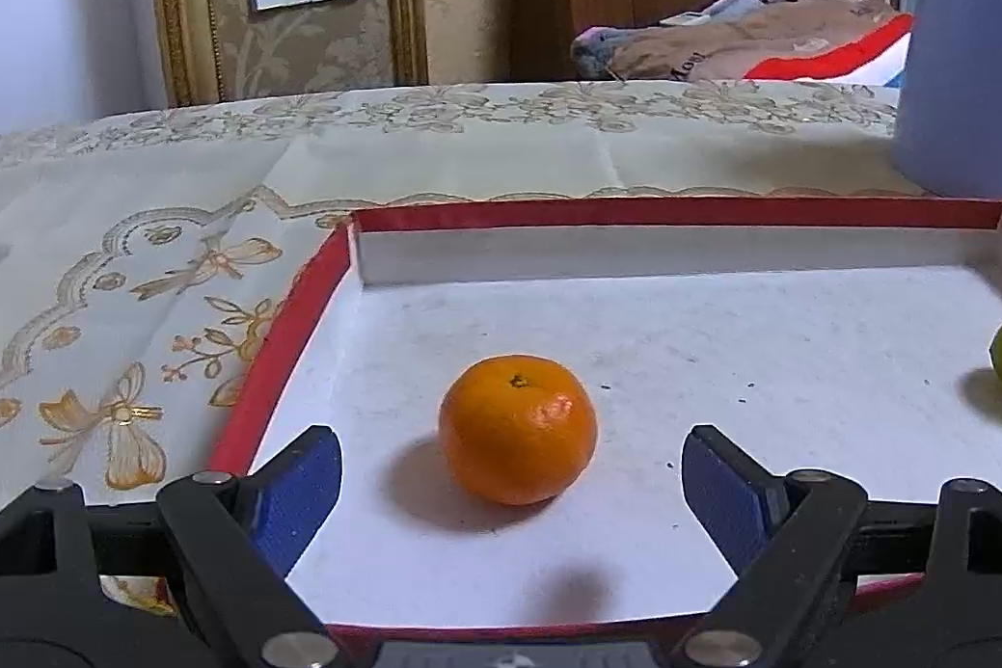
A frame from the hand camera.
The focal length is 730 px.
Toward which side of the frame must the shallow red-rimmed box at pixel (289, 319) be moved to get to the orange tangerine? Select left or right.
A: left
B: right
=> B
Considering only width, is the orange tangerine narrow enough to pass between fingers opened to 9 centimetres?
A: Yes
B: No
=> A
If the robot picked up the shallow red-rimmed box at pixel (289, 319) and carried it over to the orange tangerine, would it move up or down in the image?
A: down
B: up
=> A
